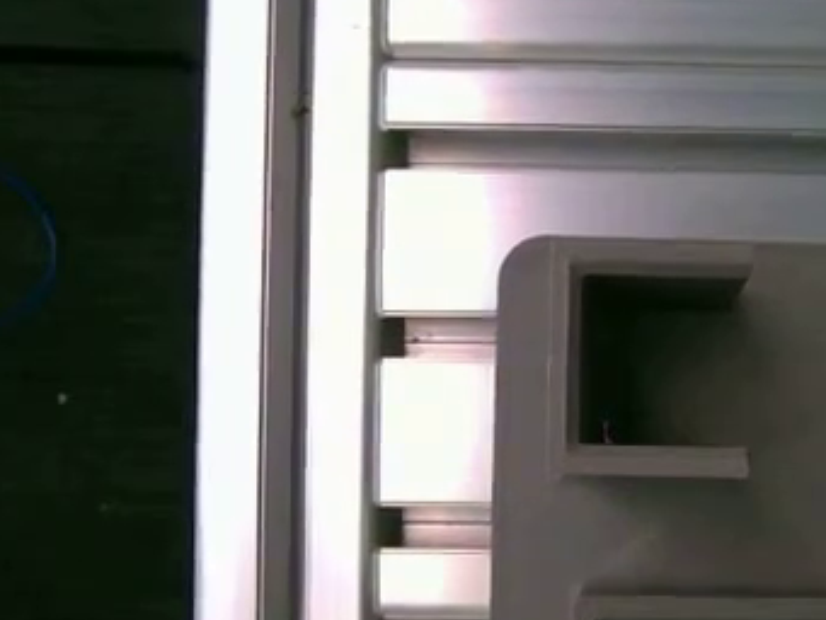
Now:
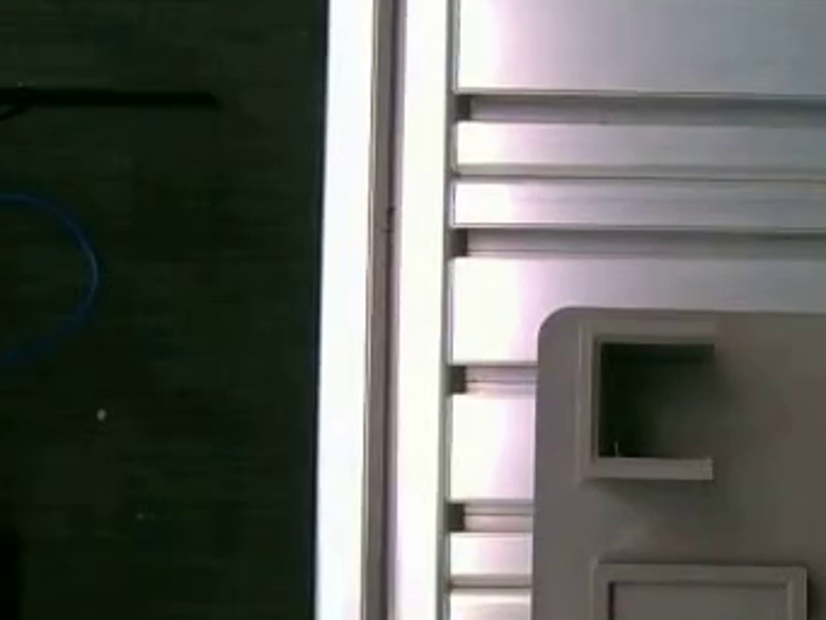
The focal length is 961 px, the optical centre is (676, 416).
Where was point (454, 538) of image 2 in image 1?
[384, 556]
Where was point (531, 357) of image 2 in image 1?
[491, 305]
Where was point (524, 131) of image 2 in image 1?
out of view
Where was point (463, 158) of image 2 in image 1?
[398, 35]
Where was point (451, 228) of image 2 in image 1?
[381, 130]
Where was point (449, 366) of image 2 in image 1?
[378, 319]
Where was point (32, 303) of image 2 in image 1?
out of view
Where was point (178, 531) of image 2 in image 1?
[144, 523]
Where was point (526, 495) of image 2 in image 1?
[483, 496]
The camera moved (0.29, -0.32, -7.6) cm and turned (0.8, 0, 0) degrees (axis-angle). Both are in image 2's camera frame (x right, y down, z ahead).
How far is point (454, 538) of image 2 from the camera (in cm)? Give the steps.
Match in image 1: (384, 556)
Lens distortion: small
With the camera's turn undone = (384, 556) rotated by (-0.8, 0, 0) degrees = (383, 570)
Parallax in x = 383 - 454 = -71 px
Pixels from centre = 383 - 676 = -293 px
Depth = (focal length * move right - pixels from centre * move ahead) / parallax = (961 * 0.29 - (-293) * (-7.6)) / (-71) = (278.69 - 2226.8) / (-71) = -1948.11 / (-71) = 27.4 cm
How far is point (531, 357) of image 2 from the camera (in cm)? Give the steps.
Match in image 1: (491, 305)
Lens distortion: small
With the camera's turn undone = (491, 305) rotated by (-0.8, 0, 0) degrees = (491, 319)
Parallax in x = 491 - 531 = -40 px
Pixels from centre = 491 - 676 = -185 px
Depth = (focal length * move right - pixels from centre * move ahead) / parallax = (961 * 0.29 - (-185) * (-7.6)) / (-40) = (278.69 - 1406) / (-40) = -1127.31 / (-40) = 28.2 cm
